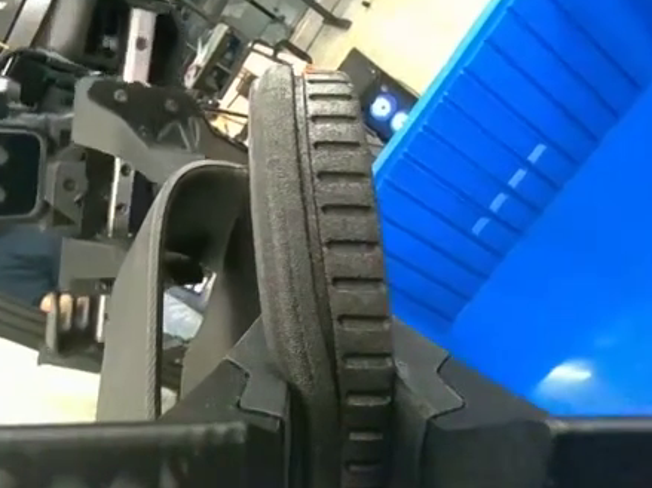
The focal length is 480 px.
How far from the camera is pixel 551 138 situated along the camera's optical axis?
0.53 metres

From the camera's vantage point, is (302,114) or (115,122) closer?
(302,114)

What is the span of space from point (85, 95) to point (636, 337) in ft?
1.50

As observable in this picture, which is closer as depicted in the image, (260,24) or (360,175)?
(360,175)

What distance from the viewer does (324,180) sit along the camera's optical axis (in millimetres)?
82

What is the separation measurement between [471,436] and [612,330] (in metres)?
0.47

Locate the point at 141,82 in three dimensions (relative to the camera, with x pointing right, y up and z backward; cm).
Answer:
(-8.4, 7.4, -21.2)

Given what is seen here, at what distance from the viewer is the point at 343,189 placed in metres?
0.08

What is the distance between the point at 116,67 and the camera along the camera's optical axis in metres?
0.21

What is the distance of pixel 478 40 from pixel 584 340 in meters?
0.30

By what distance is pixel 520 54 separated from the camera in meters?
0.48

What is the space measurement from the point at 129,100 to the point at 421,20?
326.6 centimetres

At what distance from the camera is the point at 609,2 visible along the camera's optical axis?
45.9cm

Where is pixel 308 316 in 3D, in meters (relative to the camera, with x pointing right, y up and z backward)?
(-0.003, -0.011, -0.076)

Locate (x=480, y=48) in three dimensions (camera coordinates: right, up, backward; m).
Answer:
(0.145, 0.185, -0.464)

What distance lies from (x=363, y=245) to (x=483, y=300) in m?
0.53

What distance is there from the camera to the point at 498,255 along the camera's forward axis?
0.58 metres

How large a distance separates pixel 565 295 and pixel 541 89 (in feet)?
0.68

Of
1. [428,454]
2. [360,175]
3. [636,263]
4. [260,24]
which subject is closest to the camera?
[428,454]

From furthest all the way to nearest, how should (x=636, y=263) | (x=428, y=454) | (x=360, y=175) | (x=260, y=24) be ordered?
(x=260, y=24) > (x=636, y=263) > (x=360, y=175) > (x=428, y=454)

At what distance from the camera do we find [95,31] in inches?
8.51

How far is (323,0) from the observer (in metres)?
4.59

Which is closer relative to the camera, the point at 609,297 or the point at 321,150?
the point at 321,150
